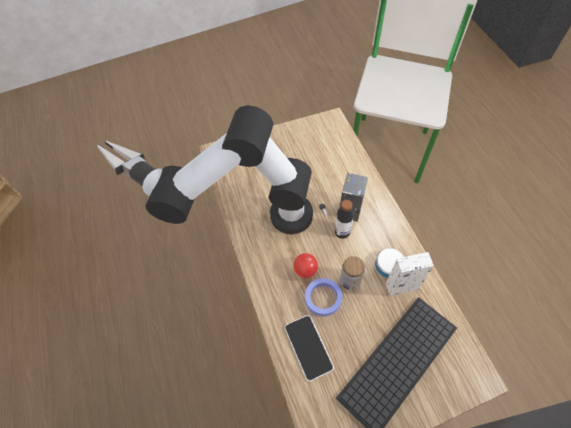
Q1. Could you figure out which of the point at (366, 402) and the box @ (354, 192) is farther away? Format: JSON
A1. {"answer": "box @ (354, 192)"}

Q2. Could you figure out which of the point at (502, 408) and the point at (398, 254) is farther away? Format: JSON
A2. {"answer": "point at (502, 408)"}

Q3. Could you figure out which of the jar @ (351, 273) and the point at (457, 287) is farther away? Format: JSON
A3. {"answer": "point at (457, 287)"}

